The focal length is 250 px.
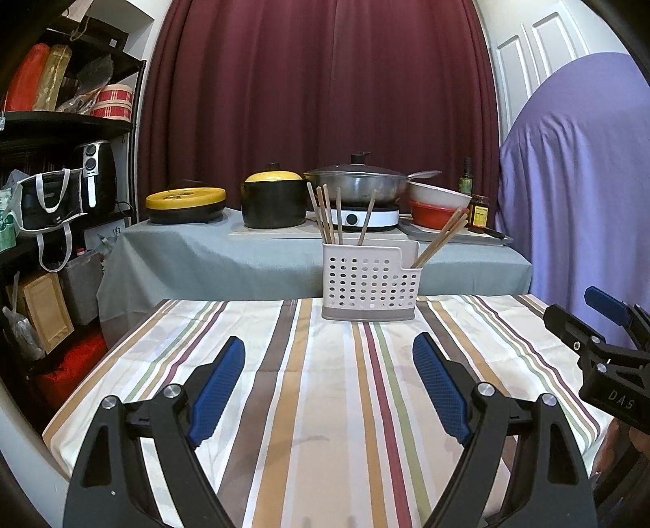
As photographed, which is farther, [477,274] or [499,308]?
[477,274]

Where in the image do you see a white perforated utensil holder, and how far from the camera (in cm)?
(367, 284), 44.6 cm

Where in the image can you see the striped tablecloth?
[325,406]

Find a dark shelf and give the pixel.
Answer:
(61, 163)

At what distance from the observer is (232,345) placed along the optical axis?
105 millimetres

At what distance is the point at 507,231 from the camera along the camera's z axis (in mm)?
848

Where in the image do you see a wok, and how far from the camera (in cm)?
[357,183], 60.6 cm

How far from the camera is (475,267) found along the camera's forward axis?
0.606 m

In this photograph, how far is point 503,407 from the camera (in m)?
0.058

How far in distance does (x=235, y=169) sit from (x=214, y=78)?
0.502 meters

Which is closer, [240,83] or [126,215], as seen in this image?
[126,215]

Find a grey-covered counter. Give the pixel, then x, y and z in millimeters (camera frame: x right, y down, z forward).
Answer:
(243,256), at (-214, -43, 610)

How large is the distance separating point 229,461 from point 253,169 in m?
1.115

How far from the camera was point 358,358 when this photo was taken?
36.1cm

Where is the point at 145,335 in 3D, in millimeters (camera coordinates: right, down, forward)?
(-348, 119, 370)

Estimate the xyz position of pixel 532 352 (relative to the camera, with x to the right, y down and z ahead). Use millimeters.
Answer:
(377, 146, 326)

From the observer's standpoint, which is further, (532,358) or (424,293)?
(424,293)

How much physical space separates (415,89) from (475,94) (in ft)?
0.930

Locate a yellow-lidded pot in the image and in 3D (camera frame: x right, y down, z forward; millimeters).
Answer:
(274, 199), at (-156, -214, 690)

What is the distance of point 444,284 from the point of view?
621 mm

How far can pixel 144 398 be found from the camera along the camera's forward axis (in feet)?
0.777

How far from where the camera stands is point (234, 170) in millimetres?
1019

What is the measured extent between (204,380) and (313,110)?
117.3 cm
